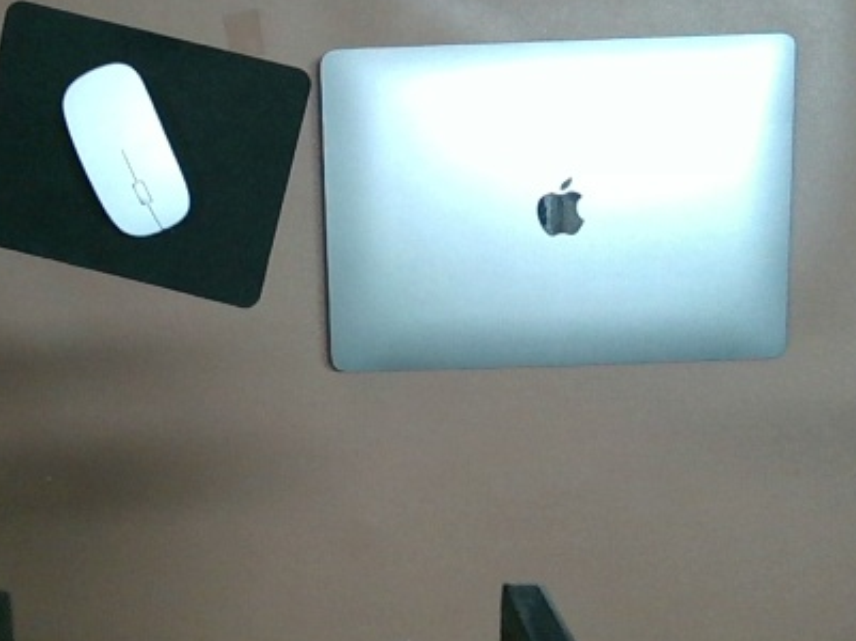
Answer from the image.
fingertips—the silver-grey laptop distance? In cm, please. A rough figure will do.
43
